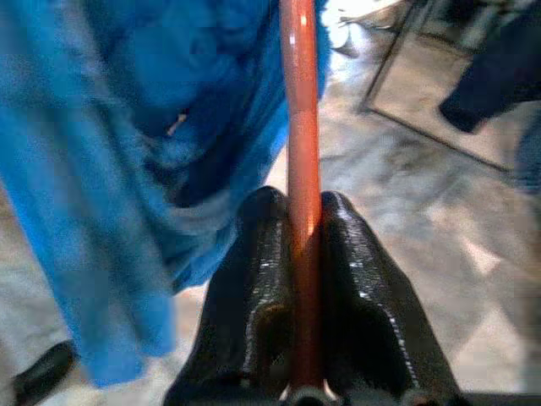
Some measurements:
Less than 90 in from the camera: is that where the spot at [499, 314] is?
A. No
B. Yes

B

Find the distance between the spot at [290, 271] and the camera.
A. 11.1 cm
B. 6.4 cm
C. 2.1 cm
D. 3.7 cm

B

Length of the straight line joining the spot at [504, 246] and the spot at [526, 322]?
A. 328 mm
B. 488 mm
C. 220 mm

C

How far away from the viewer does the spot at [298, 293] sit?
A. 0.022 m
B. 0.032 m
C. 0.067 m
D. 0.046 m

C

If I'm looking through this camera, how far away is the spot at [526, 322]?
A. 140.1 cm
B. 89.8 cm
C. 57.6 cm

B

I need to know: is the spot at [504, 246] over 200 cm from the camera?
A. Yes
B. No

B

